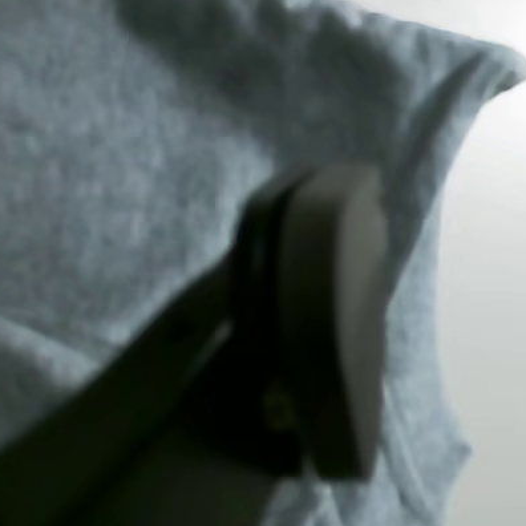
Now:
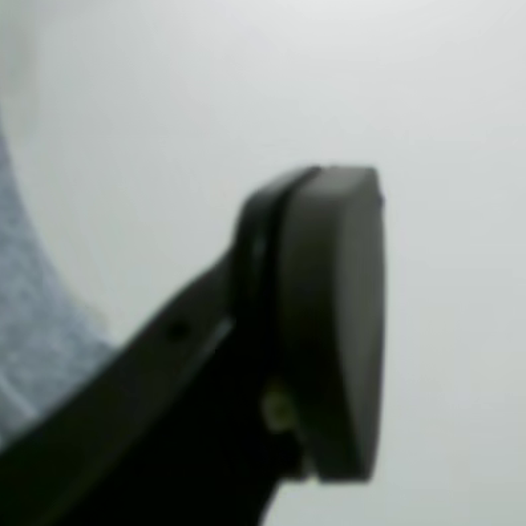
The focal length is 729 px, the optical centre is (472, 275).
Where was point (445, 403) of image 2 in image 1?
out of view
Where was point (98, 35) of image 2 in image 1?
[497, 245]
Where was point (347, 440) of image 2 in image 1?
on the gripper
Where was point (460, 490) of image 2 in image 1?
out of view
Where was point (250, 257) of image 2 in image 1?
on the gripper
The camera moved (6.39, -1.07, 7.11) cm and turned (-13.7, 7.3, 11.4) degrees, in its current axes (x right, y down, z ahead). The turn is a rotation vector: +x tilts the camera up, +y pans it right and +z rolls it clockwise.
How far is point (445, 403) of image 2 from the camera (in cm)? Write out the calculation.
Same point in image 1: out of view, so can't triangulate
Depth by eye: about 27.6 cm
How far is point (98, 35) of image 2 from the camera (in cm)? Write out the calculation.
Same point in image 1: (497, 245)
Lens distortion: small
Corrected for the turn = (497, 245) rotated by (13.7, -7.3, -11.4) degrees = (379, 70)
Disparity in x = 379 - 98 = 281 px
Pixels from centre = 379 - 472 = -93 px
Depth = (focal length * move right - pixels from centre * move ahead) / disparity = (729 * 6.39 - (-93) * 7.11) / 281 = (4658.31 - (-661.23)) / 281 = 5319.54 / 281 = 18.9 cm
